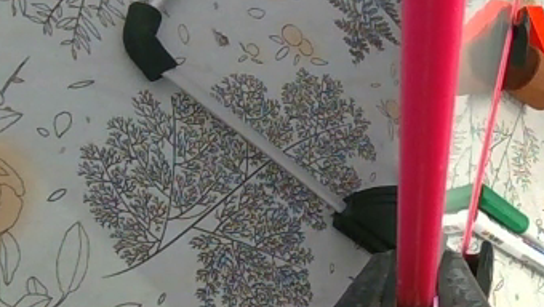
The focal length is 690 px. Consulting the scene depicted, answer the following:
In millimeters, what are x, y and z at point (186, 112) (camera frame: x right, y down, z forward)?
(-27, -13, 243)

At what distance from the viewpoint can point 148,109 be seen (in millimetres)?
235

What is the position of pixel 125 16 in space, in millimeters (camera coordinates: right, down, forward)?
(-46, -44, 243)

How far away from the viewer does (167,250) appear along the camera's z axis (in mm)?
221

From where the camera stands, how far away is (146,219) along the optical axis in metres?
0.220

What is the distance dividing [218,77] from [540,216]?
20.6 centimetres

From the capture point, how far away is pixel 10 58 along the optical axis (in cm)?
21.4

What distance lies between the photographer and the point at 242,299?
0.230m

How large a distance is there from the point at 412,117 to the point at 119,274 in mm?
147

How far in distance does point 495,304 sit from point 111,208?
186 millimetres

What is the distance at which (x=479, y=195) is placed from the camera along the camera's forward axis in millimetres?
317

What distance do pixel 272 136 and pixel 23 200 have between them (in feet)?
0.304

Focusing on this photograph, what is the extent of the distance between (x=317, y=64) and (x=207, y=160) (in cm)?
7.6

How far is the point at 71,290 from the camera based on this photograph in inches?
7.86

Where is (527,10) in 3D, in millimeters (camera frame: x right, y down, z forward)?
(161, -92, 417)

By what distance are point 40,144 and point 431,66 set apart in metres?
0.158

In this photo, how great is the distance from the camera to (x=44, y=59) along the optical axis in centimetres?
22.0

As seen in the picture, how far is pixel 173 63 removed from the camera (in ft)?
0.795
